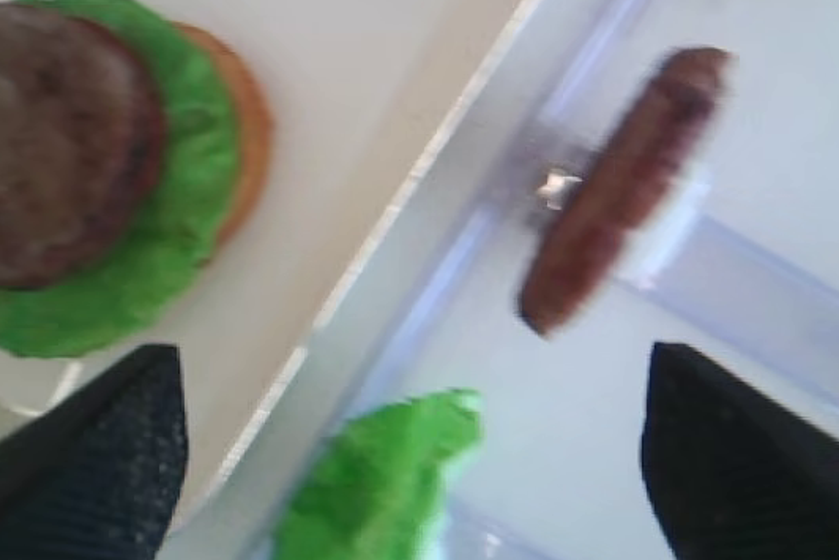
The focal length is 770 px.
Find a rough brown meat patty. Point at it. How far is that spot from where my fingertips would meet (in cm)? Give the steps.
Where the fingertips would meet: pixel (413, 393), depth ≈ 12.2 cm
Rough brown meat patty: pixel (38, 126), depth ≈ 23.6 cm
Ahead = object depth - fingertip depth = 23.6 - 12.2 = 11.4 cm
Right of the fingertips ≈ -11.4 cm
Down from the fingertips ≈ -5.8 cm
Distance = √(ahead² + right² + down²) = √(11.4² + (-11.4)² + (-5.8)²) = 17.1 cm
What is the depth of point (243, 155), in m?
0.254
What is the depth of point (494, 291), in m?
0.263
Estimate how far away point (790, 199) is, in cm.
25.6
